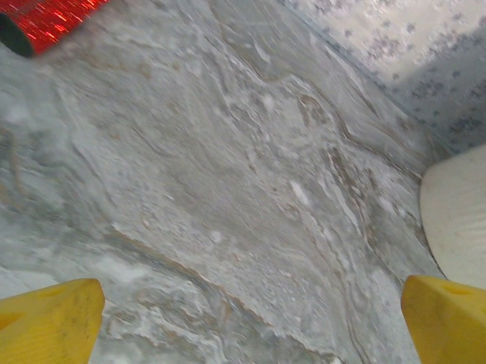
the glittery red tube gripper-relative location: left by 6.0 inches, up by 3.2 inches, forward by 6.4 inches
